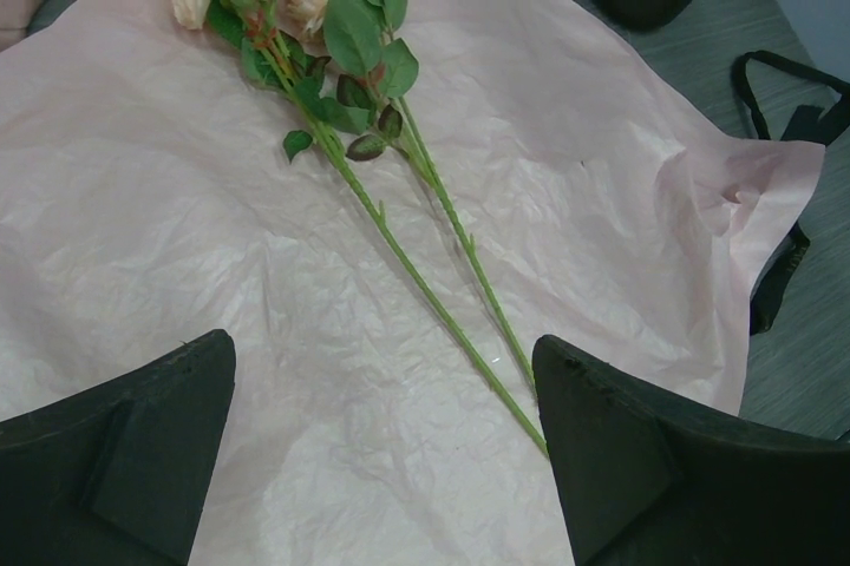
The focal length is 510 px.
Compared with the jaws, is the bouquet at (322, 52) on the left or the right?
Left, as far as I can tell.

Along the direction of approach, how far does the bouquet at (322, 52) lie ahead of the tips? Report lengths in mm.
Still 276 mm.

